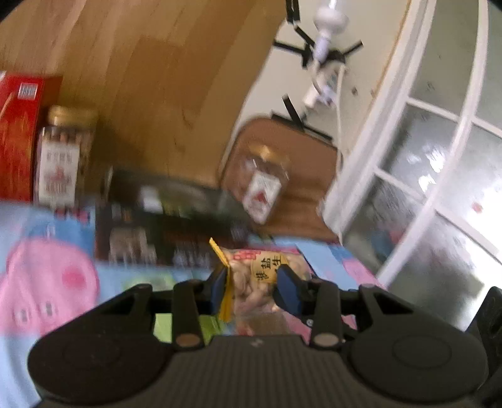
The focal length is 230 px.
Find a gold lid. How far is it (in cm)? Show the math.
Pixel: (264, 152)
Edge pixels: (250, 145), (288, 165)
Size in pixels = √((288 − 250)² + (165 − 145)²) = 43 px
Actual size ≈ 8.6 cm
Distance from the camera = focal length × actual size ÷ size in pixels = 230 × 8.6 ÷ 43 = 46.0 cm
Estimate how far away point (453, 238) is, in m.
0.423
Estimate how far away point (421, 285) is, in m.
0.476
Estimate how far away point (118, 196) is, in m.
0.298
